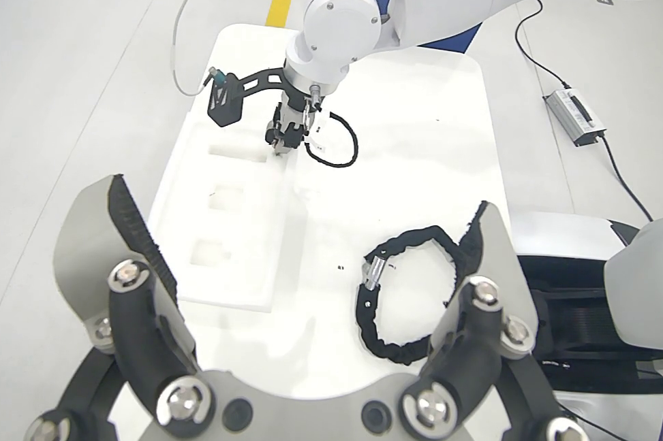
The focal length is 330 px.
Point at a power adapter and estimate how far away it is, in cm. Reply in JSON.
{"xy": [576, 116], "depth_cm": 141.0}
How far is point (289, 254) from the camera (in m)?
0.505
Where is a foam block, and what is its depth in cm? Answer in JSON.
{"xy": [234, 231], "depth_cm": 48.2}
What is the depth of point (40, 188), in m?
1.169
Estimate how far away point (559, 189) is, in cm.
131.3
